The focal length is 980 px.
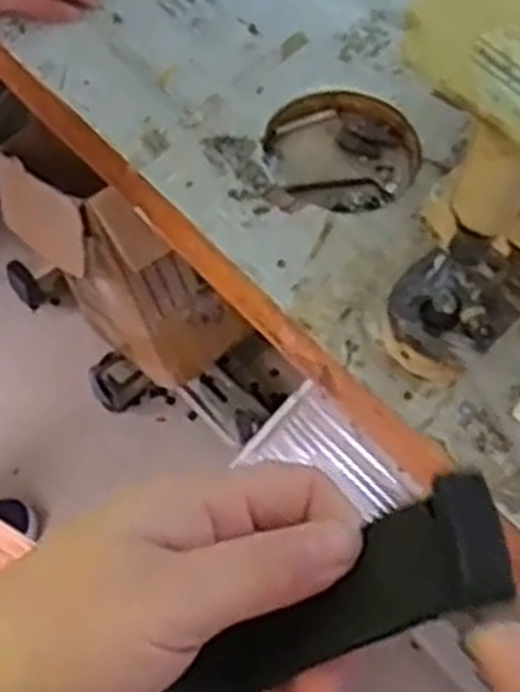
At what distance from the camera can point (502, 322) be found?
635 mm

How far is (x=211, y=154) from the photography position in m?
0.71

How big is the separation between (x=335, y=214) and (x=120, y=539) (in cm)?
48.7

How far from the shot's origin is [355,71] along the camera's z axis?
768 millimetres

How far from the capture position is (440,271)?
647mm

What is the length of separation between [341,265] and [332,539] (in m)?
0.44

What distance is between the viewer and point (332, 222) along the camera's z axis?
0.69m

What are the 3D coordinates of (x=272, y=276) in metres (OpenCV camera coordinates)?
(0.008, -0.049, 0.673)

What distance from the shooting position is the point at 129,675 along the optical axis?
230 mm

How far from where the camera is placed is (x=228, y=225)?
0.69 metres

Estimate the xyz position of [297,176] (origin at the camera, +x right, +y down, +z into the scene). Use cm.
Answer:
(2.8, -12.8, 73.3)

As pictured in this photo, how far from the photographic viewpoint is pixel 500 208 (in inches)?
20.13

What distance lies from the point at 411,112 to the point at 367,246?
0.439ft

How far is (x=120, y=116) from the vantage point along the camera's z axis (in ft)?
2.38

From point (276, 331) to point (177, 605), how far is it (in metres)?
0.44

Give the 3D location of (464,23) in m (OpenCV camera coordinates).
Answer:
(0.087, -0.139, 0.419)
